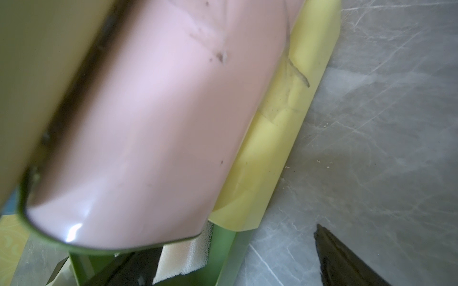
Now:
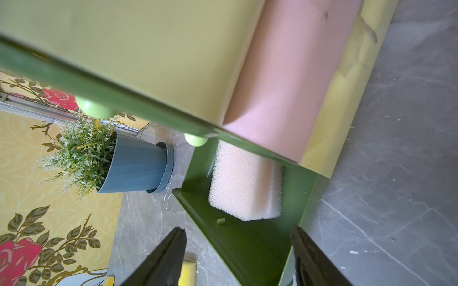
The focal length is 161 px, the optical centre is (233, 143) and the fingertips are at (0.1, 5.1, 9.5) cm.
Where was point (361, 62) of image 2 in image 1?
[290, 106]
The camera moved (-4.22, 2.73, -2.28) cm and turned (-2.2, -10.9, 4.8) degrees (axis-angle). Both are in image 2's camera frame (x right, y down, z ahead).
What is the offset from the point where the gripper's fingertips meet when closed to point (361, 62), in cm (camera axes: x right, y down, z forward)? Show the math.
Same point in image 1: (290, 106)
Lens distortion: small
With the camera's turn undone = (290, 106) rotated by (2.2, 10.9, -4.8) degrees = (324, 89)
Shift in x = 324 − 361 = -37 px
Pixels from centre = 324 − 233 = 91 px
Depth = (focal length × move right − pixels from centre × move ahead) ÷ shift = (161 × (-4.22) − 91 × (-2.28)) ÷ (-37) = (-679.42 − (-207.48)) ÷ (-37) = -471.94 ÷ (-37) = 12.8 cm
Right of the camera ≈ 10.1 cm
Down from the camera ≈ -6.1 cm
From the fingertips = (right, down, depth) − fingertips = (10.1, -6.1, 12.8) − (0.1, 5.1, 9.5) = (10.0, -11.2, 3.3) cm
Between the fingers? no
